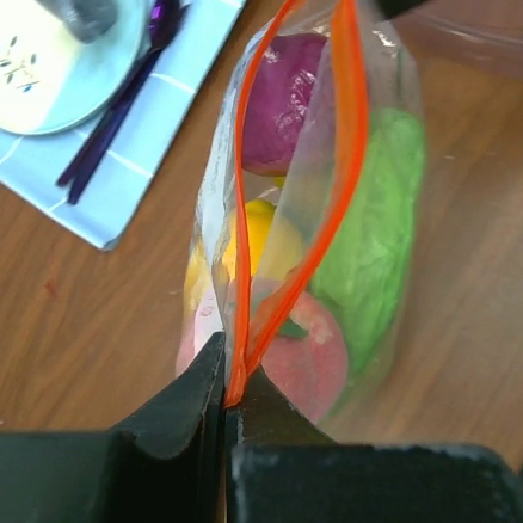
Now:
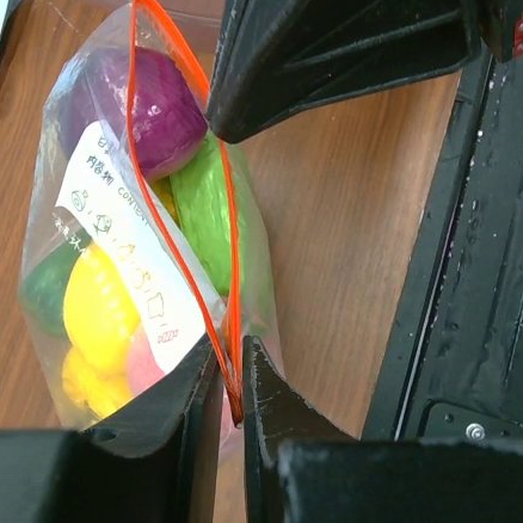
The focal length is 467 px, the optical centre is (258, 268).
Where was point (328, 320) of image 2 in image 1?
[503, 358]
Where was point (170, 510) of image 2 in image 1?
on the gripper
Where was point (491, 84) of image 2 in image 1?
out of view
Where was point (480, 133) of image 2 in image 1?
out of view
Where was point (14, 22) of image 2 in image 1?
out of view
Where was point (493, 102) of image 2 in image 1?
out of view
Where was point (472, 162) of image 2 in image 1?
out of view
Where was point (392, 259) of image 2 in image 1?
out of view
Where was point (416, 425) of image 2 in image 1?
out of view
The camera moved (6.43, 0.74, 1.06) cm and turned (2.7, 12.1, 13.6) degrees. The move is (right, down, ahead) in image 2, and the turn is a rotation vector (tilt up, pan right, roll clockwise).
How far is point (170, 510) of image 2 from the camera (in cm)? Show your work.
Match in image 1: it moves with the camera, so can't triangulate
Depth ≈ 6.8 cm
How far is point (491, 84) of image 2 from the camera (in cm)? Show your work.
Match in image 1: out of view, so can't triangulate
Depth ≈ 36.9 cm
